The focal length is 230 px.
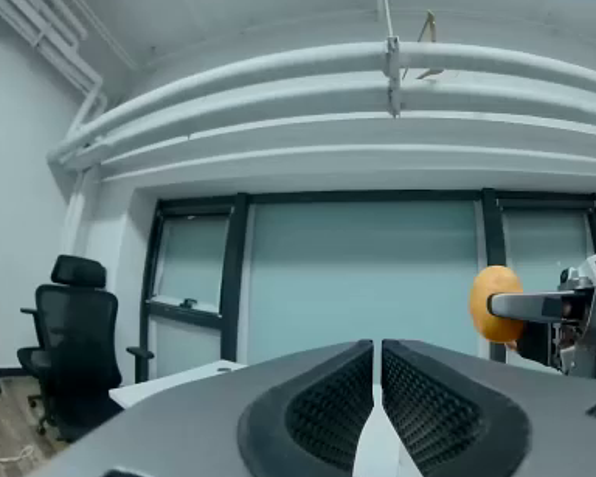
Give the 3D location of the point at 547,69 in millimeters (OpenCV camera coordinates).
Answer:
(945, -713, 450)

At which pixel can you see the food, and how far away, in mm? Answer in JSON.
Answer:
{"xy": [494, 280], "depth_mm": 206}

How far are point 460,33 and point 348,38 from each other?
84.3 centimetres

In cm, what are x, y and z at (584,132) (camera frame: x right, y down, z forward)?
(159.4, -63.0, 60.8)

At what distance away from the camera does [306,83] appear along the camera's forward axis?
1036 millimetres

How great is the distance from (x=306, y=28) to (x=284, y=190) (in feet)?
4.397

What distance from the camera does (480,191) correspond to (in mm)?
1169

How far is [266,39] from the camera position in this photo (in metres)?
1.649

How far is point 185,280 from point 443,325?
6.405ft

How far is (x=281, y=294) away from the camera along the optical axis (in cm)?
162.2

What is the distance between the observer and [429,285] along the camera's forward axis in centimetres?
125.9

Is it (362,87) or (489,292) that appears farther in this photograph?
(362,87)

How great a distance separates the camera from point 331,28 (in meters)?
1.438

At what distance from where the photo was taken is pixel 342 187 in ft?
4.835

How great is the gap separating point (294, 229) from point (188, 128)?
937 mm

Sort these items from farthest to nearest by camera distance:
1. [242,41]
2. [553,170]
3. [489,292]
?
[242,41]
[553,170]
[489,292]

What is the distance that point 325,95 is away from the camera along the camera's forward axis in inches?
39.49

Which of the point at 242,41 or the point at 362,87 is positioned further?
the point at 242,41
